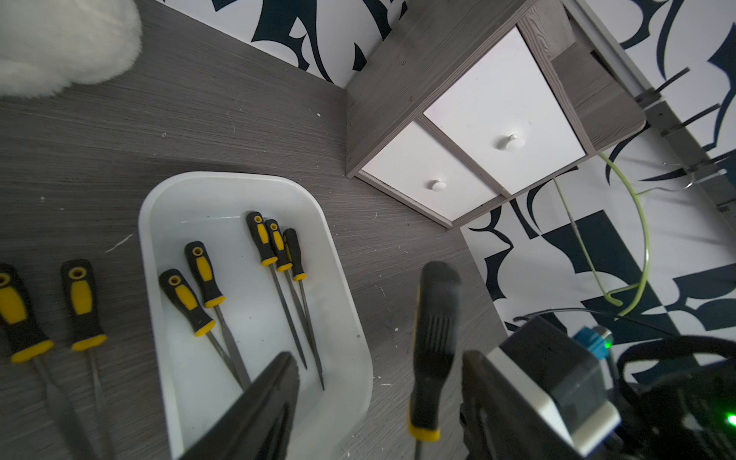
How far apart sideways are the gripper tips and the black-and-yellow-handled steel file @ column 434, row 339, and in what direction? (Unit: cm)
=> right 2.1cm
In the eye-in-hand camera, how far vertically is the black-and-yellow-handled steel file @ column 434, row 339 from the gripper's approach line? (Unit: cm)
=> up 1.3cm
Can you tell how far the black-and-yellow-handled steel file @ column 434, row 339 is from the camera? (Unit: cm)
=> 9.0cm
